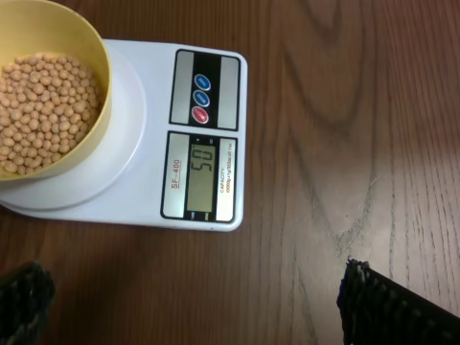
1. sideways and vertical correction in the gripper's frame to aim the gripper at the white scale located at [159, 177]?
Move the gripper 2.9 cm left and 3.5 cm down.
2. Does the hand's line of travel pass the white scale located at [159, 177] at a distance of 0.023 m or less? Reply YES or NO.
NO
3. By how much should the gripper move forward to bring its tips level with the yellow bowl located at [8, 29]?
16.1 cm or so.
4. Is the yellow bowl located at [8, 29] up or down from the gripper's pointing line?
It's up.
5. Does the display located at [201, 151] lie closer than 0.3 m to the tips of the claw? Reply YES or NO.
YES
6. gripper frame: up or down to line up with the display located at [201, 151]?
In gripper coordinates, pointing straight at the display located at [201, 151] requires the gripper to move down.
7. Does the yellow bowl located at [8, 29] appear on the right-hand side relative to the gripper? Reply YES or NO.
NO
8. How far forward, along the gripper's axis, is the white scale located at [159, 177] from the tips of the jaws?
Still 13.8 cm.
